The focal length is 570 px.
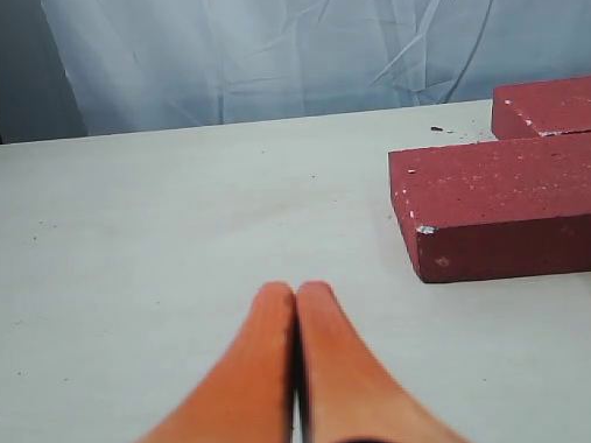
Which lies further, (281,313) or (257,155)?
(257,155)

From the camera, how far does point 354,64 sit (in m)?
0.715

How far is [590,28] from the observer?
27.34 inches

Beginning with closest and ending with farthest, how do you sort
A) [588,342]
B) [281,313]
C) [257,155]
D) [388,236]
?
[281,313], [588,342], [388,236], [257,155]

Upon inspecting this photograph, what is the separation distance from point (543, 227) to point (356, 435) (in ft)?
1.168

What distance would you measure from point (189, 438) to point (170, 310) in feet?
1.155

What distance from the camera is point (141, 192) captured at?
557mm

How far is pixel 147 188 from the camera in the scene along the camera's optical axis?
22.15 inches

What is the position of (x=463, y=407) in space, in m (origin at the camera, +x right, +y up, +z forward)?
(0.091, -0.100, 0.324)

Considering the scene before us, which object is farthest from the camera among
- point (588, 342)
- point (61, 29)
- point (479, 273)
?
point (61, 29)

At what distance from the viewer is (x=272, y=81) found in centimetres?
72.3

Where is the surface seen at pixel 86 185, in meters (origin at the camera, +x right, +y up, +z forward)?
(-0.211, 0.036, 0.579)

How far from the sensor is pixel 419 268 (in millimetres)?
404

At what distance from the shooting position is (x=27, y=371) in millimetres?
375

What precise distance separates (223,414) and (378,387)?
0.83 inches

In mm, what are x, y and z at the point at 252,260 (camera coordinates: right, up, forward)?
(-34, -30, 450)

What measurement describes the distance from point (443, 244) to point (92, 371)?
0.789ft

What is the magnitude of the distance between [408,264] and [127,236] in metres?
0.237

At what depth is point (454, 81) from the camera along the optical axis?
0.731 meters

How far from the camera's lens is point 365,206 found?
1.638ft

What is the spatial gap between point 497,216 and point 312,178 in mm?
203

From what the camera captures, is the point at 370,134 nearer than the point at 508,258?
No

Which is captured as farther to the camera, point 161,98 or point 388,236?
point 161,98
